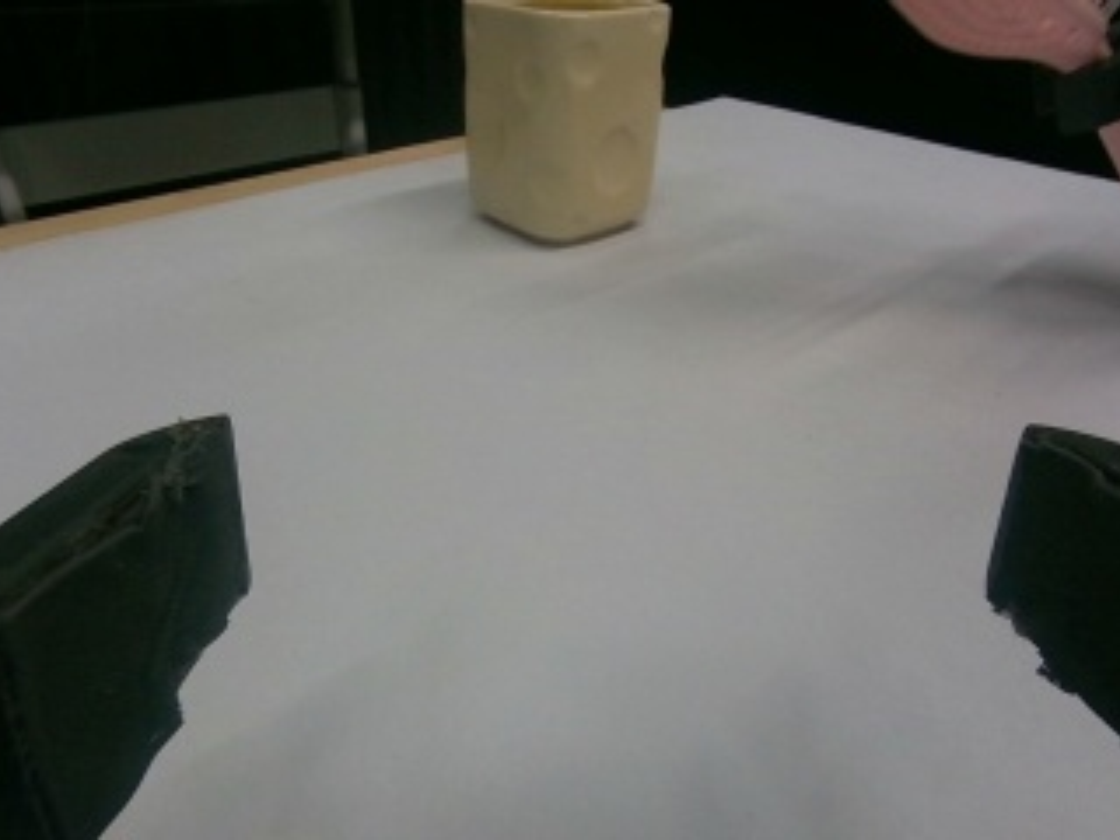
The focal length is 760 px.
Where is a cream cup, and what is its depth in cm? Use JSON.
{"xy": [565, 110], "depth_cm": 35.2}
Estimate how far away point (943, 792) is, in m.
0.158
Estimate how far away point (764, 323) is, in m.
0.333
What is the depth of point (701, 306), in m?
0.346
